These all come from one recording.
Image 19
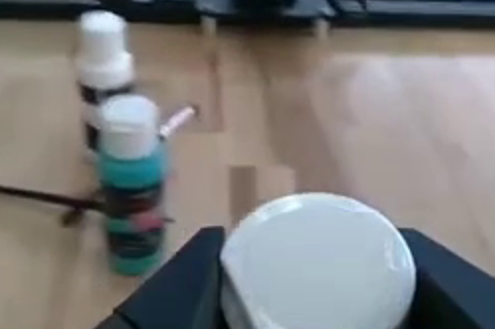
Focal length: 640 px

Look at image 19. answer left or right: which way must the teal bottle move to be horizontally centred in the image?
Right
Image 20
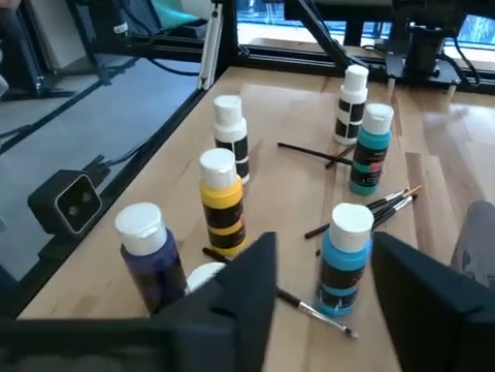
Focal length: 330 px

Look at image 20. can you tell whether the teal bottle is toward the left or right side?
Right
